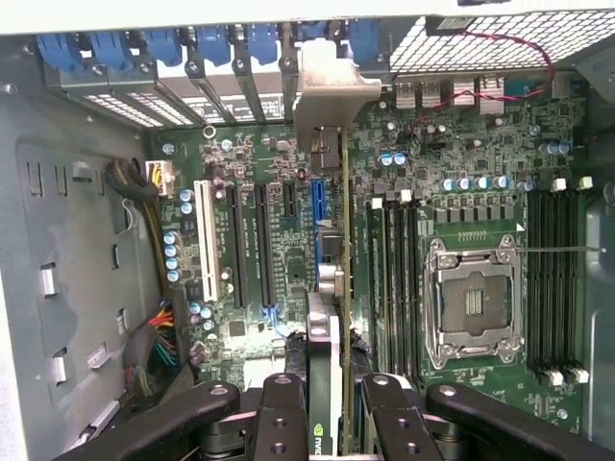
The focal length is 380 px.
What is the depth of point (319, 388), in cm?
12.7
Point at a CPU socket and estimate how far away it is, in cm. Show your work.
Position in the image: (473, 285)
Edge pixels: (469, 250), (475, 355)
Span in pixels = √((475 - 469)² + (355 - 250)²) = 105 px
Actual span ≈ 8.3 cm
Depth = focal length × actual span / span in pixels = 380 × 8.3 / 105 = 30.0 cm
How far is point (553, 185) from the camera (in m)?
0.270
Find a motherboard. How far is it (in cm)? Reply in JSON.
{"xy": [466, 196], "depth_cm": 28.2}
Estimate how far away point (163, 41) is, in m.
0.148
